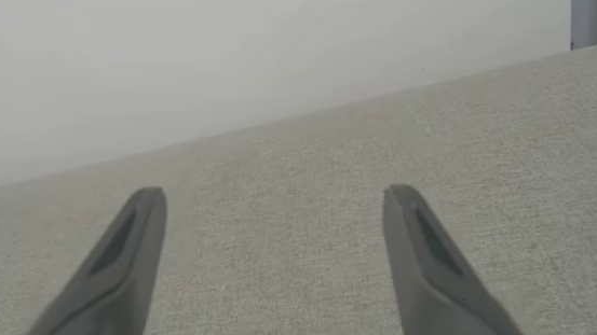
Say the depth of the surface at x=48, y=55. Maybe 54.6 centimeters.
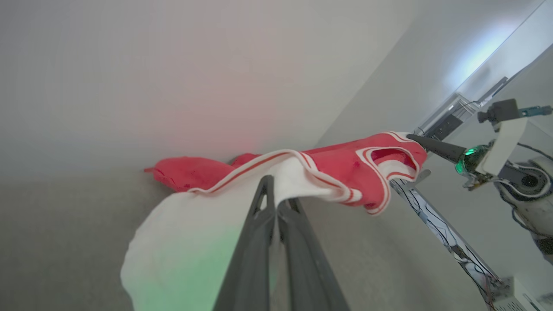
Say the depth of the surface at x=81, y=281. Maybe 19.2 centimeters.
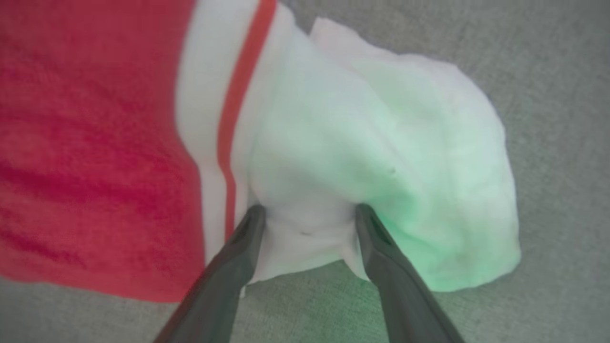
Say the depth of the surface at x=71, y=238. Maybe 10.9 centimeters.
